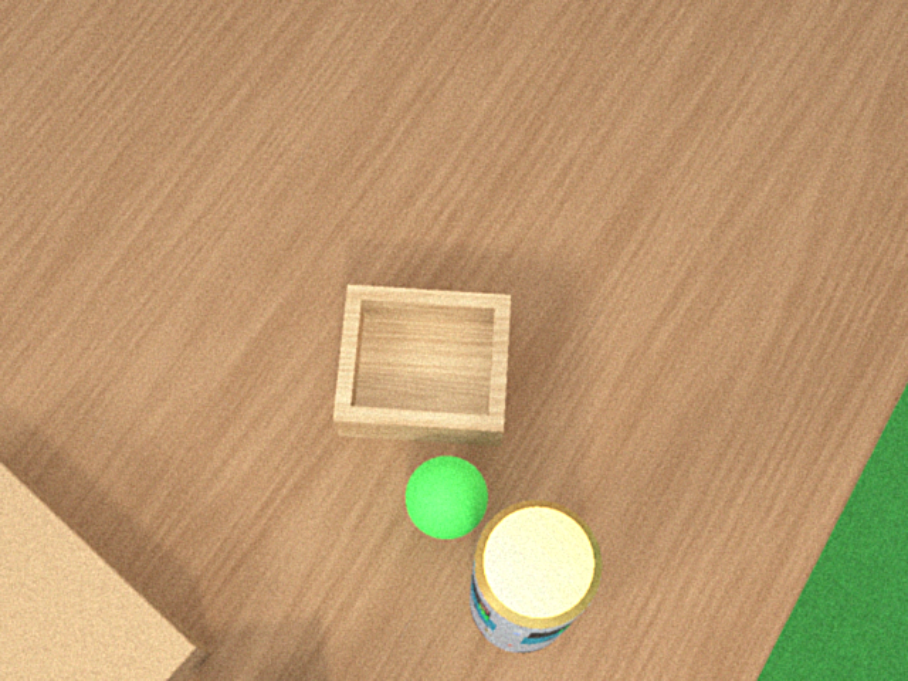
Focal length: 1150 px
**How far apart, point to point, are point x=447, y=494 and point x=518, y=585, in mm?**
111

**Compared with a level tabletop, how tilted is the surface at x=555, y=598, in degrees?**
0

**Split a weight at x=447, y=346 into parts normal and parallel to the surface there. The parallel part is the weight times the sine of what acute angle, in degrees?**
0

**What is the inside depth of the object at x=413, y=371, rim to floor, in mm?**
23

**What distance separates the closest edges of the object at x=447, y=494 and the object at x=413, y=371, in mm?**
13

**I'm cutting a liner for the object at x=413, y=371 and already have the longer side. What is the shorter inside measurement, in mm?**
60

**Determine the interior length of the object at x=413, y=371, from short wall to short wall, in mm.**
72

